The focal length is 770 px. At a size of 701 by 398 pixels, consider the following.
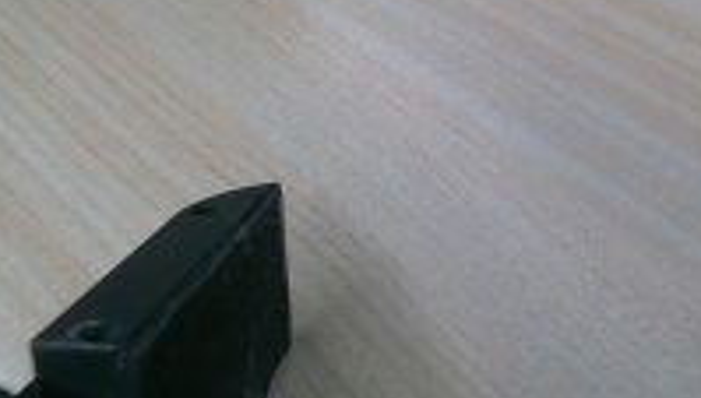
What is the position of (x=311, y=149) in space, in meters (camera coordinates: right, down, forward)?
(-0.005, -0.008, 0.122)

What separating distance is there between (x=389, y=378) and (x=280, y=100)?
0.161 feet

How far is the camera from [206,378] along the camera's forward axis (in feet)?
0.24

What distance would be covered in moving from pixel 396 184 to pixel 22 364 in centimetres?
5.6

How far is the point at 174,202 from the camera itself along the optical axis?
0.12m

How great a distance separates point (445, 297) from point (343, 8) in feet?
0.18

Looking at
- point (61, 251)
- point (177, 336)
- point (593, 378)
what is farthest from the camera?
point (61, 251)

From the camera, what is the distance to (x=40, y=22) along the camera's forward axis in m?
0.14

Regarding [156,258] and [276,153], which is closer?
[156,258]

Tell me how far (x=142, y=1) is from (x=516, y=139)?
0.232 feet

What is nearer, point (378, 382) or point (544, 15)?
point (378, 382)

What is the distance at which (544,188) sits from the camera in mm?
112

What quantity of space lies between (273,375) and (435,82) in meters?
0.05

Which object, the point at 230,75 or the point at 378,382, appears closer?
the point at 378,382

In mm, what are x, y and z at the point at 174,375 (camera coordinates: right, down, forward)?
(-14, 14, 67)

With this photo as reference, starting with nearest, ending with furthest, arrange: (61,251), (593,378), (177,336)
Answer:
(177,336), (593,378), (61,251)

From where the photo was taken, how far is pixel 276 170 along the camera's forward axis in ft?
0.40

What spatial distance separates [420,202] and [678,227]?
0.04m

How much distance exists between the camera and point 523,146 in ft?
0.38

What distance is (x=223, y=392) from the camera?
7.7 centimetres

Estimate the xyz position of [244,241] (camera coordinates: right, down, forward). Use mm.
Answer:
(-10, 4, 80)

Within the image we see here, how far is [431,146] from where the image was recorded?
119 millimetres

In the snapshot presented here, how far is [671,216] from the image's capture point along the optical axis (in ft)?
0.35
